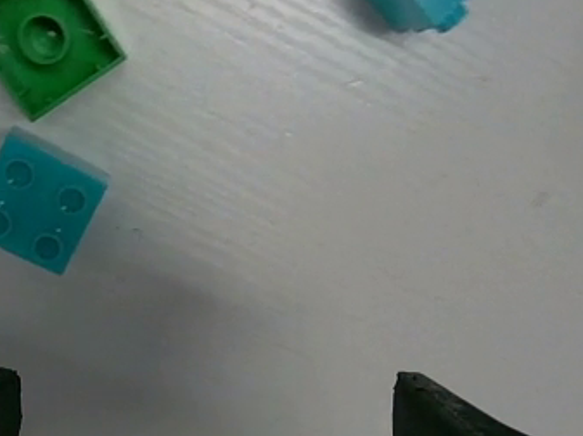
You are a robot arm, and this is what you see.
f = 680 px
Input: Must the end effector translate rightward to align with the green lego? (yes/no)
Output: no
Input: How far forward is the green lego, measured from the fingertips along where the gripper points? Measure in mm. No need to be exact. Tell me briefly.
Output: Approximately 90 mm.
